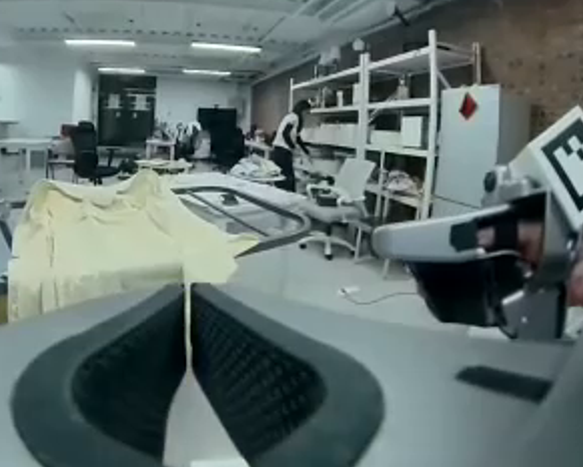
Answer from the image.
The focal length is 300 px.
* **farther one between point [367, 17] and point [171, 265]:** point [367, 17]
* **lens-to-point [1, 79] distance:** 2.80 m
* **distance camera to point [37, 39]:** 2.78 m
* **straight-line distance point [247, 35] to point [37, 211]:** 4.57 m
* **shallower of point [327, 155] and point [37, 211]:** point [37, 211]
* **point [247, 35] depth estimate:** 4.00 m
